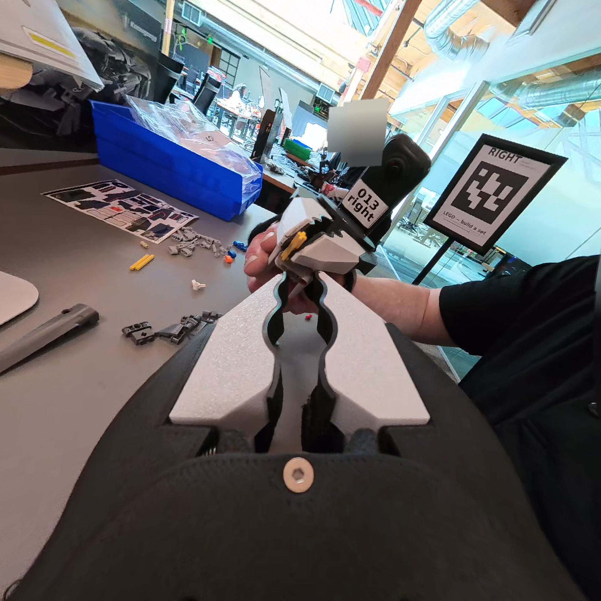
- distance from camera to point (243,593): 3.7 cm
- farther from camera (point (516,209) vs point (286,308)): point (516,209)
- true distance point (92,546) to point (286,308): 20.0 cm
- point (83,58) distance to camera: 23.4 cm
